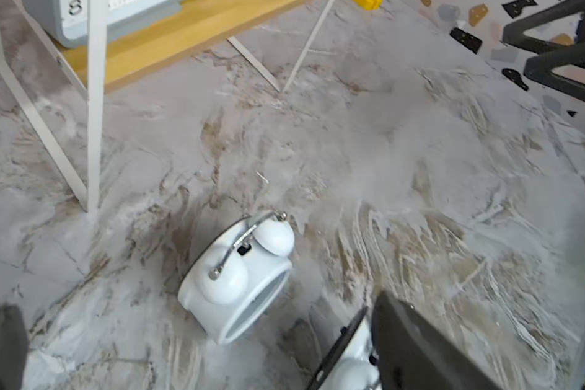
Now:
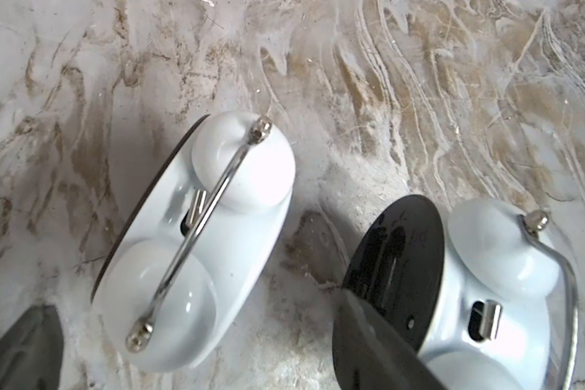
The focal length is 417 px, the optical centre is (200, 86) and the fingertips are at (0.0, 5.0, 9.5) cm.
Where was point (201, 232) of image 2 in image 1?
[246, 251]
